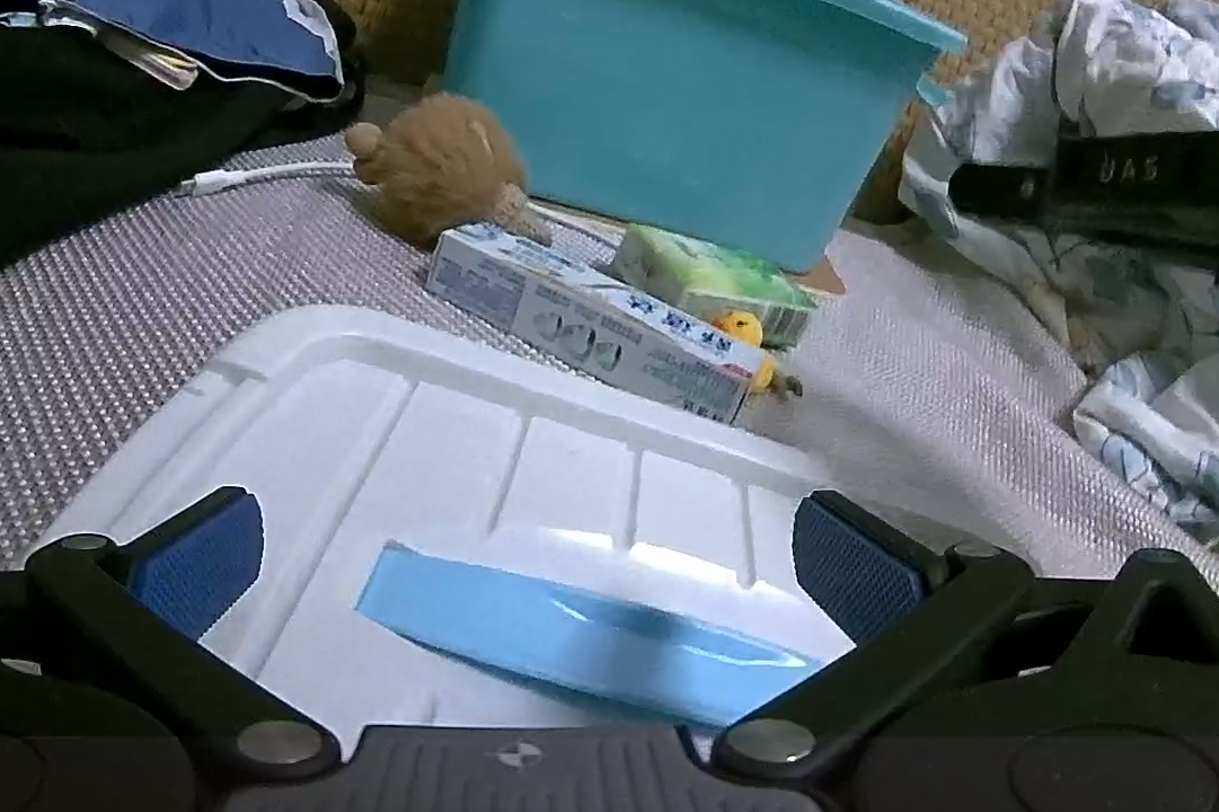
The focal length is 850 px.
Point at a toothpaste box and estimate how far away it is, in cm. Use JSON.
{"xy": [593, 327], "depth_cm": 28.6}
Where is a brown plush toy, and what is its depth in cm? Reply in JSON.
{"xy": [448, 169], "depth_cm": 32.3}
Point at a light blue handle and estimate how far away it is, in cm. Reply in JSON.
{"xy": [583, 624], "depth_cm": 17.4}
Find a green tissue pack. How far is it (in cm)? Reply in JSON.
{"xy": [707, 270], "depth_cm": 32.9}
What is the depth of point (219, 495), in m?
0.122
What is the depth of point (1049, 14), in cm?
46.6
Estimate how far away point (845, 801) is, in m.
0.051
